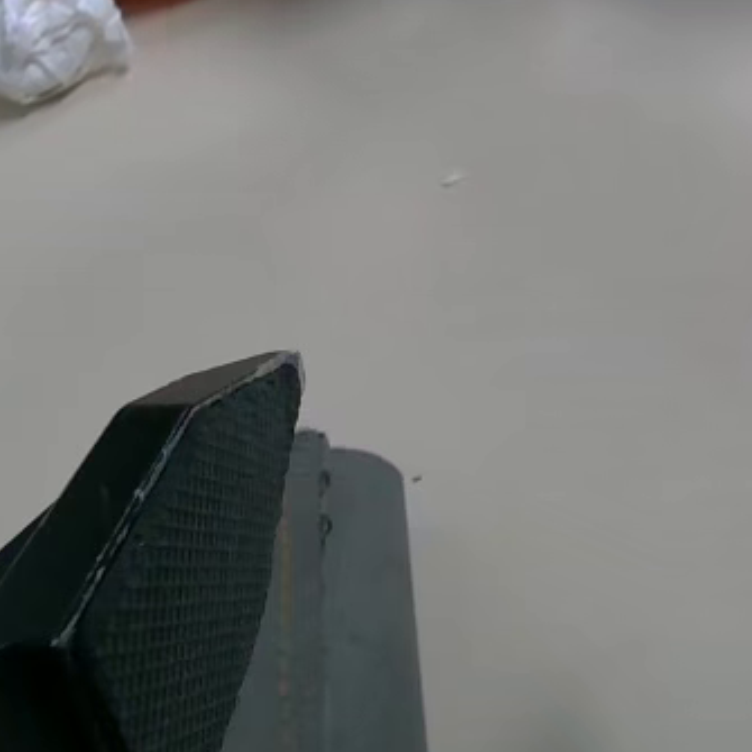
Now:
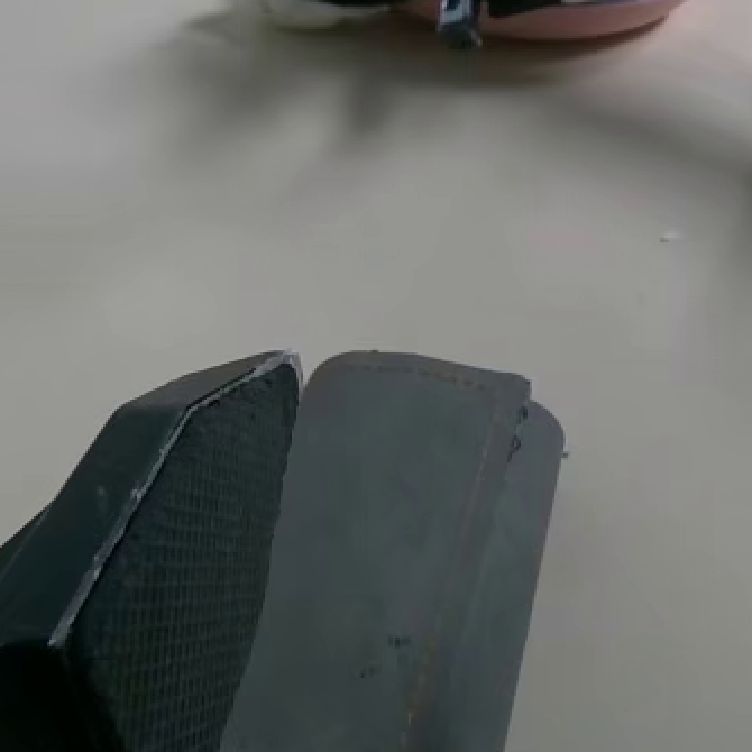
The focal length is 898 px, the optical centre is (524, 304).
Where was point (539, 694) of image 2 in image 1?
[463, 729]
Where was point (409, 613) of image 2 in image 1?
[254, 732]
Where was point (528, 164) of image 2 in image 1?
[271, 127]
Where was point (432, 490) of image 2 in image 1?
hidden
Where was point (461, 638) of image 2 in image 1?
[330, 730]
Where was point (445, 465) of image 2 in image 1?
hidden
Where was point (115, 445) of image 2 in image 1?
on the gripper
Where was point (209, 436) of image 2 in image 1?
on the gripper
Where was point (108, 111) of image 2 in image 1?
out of view
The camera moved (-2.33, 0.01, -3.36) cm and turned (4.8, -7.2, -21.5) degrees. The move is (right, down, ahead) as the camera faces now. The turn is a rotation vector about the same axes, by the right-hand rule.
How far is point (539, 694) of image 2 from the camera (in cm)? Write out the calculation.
In image 1: (463, 729)
Lens distortion: small
Without the rotation = (463, 729) rotated by (-4.8, 7.2, 21.5) degrees = (403, 784)
Shift in x = 403 − 539 = -136 px
Pixels from centre = 403 − 524 = -121 px
Depth = (focal length × move right − pixels from centre × move ahead) ÷ shift = (898 × (-2.33) − (-121) × (-3.36)) ÷ (-136) = (-2092.34 − 406.56) ÷ (-136) = -2498.9 ÷ (-136) = 18.4 cm
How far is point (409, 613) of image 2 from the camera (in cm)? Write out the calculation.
In image 1: (254, 732)
Lens distortion: small
Without the rotation = (254, 732) rotated by (-4.8, 7.2, 21.5) degrees = (213, 697)
Shift in x = 213 − 409 = -196 px
Pixels from centre = 213 − 524 = -311 px
Depth = (focal length × move right − pixels from centre × move ahead) ÷ shift = (898 × (-2.33) − (-311) × (-3.36)) ÷ (-196) = (-2092.34 − 1044.96) ÷ (-196) = -3137.3 ÷ (-196) = 16.0 cm
